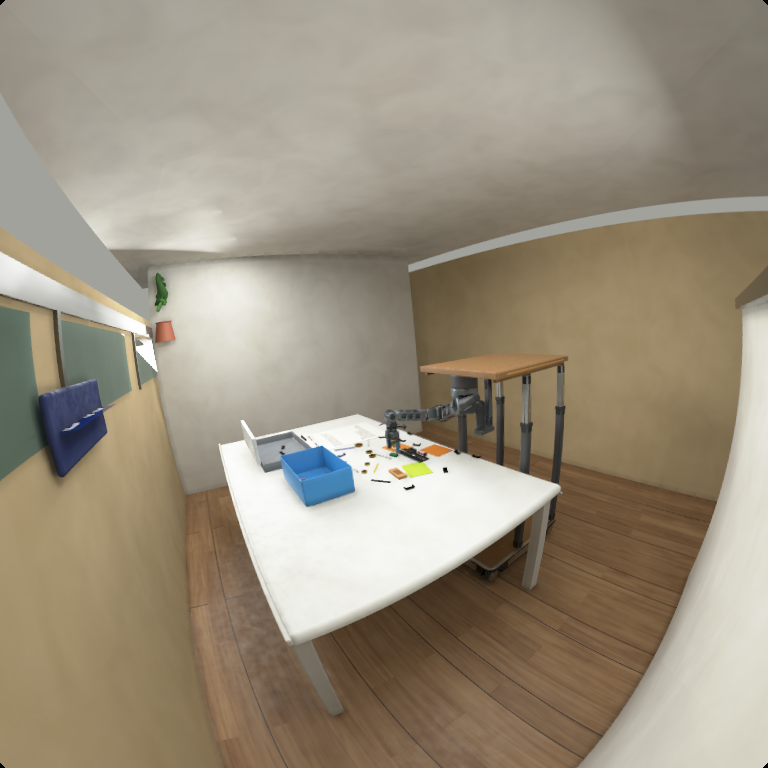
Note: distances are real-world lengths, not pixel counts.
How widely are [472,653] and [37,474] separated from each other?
6.126ft

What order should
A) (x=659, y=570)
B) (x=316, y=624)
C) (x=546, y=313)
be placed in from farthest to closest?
(x=546, y=313) → (x=659, y=570) → (x=316, y=624)

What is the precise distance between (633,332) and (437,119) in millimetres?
2383

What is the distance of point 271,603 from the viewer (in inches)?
33.32

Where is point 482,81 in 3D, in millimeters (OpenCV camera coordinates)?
(392, -1204, 852)

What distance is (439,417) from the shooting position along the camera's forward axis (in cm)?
208.2

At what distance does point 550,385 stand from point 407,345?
2047 mm

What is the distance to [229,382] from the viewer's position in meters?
3.287

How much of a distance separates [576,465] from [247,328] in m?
3.869

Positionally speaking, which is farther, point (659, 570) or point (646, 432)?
point (646, 432)

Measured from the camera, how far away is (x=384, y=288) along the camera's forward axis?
13.809 feet

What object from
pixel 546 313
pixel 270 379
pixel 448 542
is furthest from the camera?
pixel 270 379

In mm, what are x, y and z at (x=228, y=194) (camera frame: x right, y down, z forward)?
(-995, -1212, 1669)

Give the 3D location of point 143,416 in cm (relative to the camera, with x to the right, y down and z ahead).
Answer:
(-177.8, 24.0, 193.9)

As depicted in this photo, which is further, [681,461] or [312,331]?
[312,331]

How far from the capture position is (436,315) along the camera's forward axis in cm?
451.9

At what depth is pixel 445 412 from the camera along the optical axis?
1999 mm

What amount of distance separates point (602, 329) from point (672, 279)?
2.800 feet

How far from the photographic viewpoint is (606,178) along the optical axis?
5.179 feet

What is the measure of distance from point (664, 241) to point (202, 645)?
14.200ft

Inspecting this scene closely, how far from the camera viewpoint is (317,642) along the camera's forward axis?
133.1 centimetres

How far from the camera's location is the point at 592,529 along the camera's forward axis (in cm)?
192.8

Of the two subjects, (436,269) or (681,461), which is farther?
(436,269)
